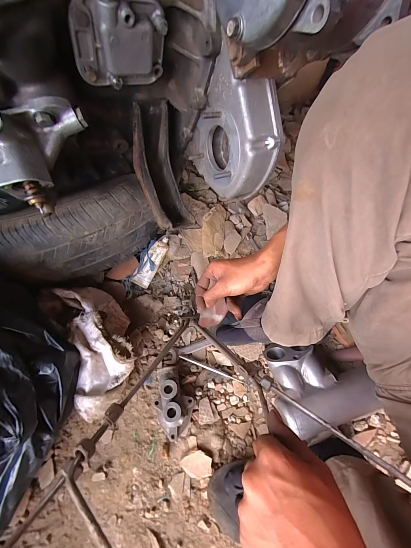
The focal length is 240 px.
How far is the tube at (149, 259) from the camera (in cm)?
56.5
